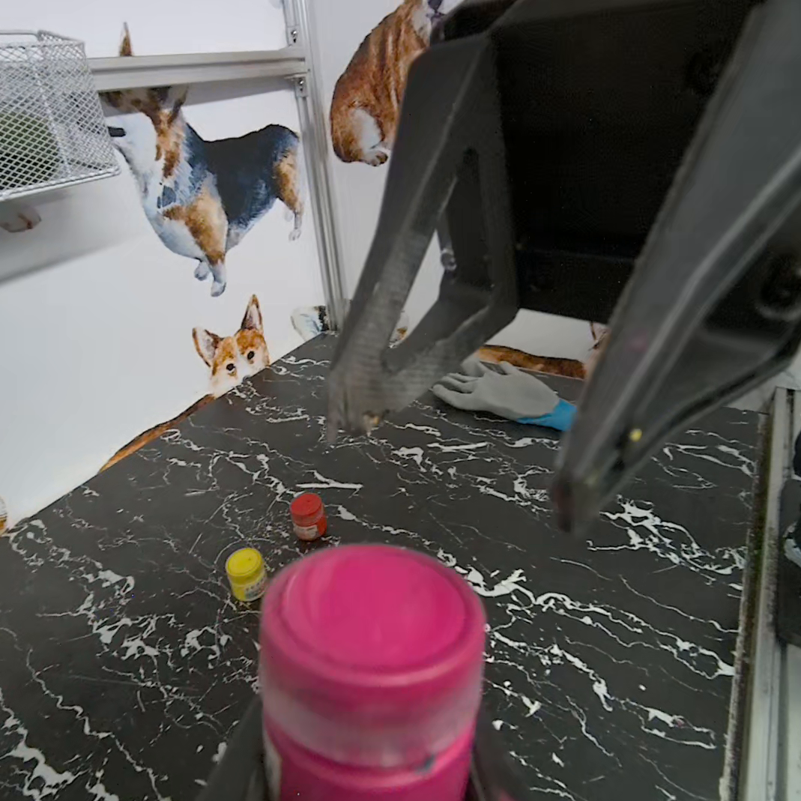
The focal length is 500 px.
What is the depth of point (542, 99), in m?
0.110
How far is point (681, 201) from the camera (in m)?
0.075
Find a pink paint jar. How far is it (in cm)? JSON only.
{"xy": [371, 637], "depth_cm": 6.3}
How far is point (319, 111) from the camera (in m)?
0.863
